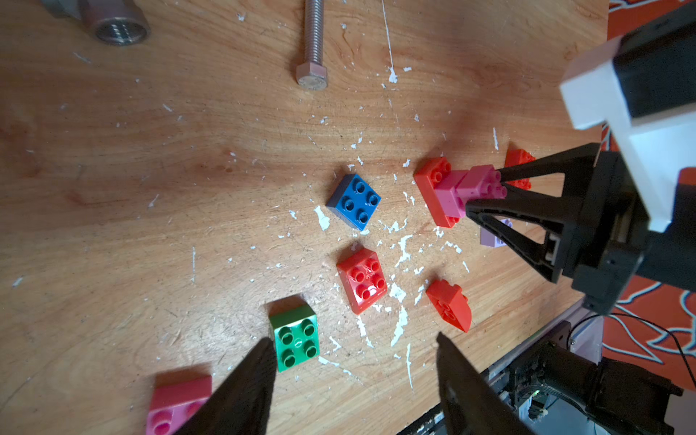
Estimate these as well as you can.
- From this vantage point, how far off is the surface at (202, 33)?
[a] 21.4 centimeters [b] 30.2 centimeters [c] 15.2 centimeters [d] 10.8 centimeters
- c
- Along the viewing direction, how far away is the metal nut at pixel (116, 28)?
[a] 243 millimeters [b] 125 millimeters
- b
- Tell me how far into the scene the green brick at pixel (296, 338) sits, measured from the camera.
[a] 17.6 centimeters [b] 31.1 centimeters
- a
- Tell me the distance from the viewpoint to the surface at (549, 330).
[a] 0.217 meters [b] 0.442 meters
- b
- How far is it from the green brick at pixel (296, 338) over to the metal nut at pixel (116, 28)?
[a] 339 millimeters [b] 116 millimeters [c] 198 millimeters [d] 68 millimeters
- c
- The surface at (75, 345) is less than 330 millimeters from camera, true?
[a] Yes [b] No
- a
